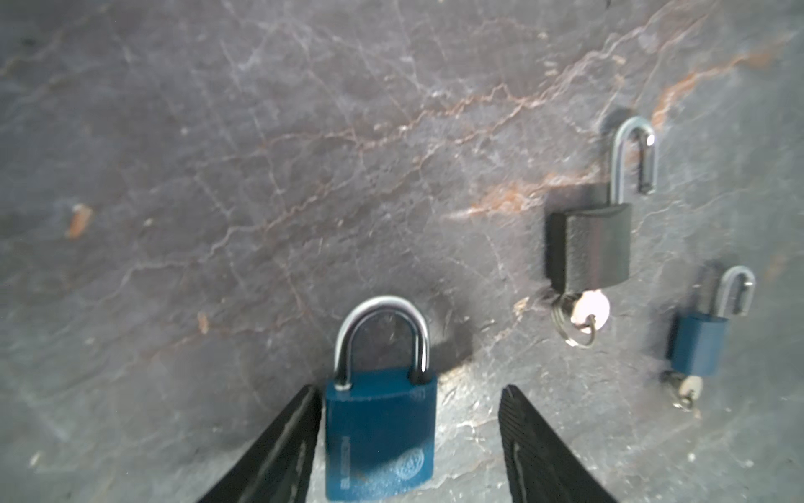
Between the steel shackle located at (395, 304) and the smaller blue padlock located at (702, 329), the object the gripper's fingertips would have to travel a shorter distance to reach is the steel shackle.
Between the black padlock located at (590, 233) and the big blue padlock located at (381, 404), the one closer to the gripper's fingertips is the big blue padlock.
